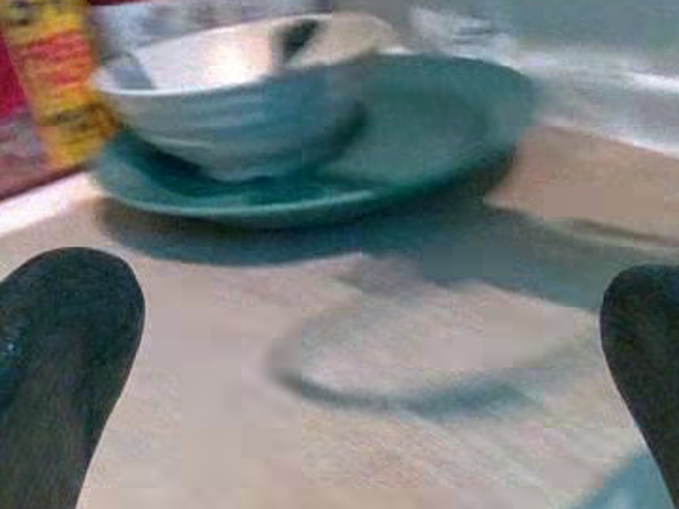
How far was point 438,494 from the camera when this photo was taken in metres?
0.205

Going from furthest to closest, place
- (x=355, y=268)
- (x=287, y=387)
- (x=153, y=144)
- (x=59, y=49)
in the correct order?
(x=59, y=49), (x=153, y=144), (x=355, y=268), (x=287, y=387)

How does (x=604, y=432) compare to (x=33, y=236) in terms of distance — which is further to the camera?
(x=33, y=236)

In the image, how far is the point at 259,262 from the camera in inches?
13.11

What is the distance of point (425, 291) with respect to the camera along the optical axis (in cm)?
29.6

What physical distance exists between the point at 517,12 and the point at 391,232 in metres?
0.174

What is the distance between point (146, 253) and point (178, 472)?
0.155 meters

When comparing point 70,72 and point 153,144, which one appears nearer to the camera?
point 153,144

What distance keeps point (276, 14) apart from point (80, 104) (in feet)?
0.490

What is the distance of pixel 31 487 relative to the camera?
0.233 feet

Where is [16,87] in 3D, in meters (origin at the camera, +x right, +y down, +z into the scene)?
(-0.193, -0.099, 0.444)

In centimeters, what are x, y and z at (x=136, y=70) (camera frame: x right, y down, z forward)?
(-11.8, -10.7, 43.7)

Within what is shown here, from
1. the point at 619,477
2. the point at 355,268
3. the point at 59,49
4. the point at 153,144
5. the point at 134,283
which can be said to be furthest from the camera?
the point at 59,49

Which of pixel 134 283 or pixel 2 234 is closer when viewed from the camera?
pixel 134 283

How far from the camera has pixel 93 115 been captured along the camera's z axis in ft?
1.564

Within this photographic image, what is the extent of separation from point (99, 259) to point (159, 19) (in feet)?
1.357

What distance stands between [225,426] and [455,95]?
0.266 metres

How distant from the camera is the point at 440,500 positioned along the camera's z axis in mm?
203

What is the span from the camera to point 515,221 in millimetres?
337

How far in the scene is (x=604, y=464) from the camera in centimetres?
20.8

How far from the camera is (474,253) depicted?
1.043ft

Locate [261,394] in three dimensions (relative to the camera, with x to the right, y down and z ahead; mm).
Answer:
(-26, 46, 252)

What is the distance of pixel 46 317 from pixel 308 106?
0.970ft
